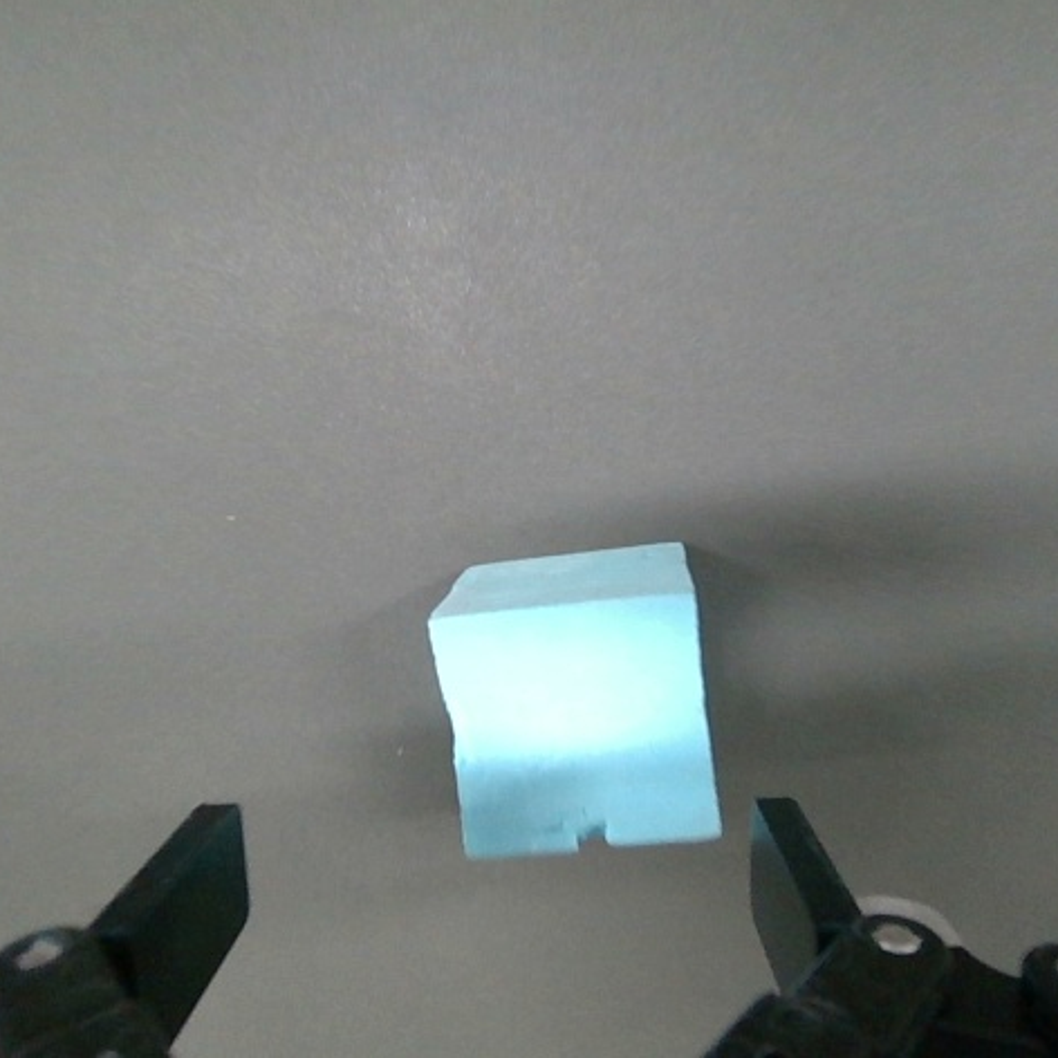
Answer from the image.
Question: How wide must the gripper open to fit around the blue block?
Answer: 2.3 inches

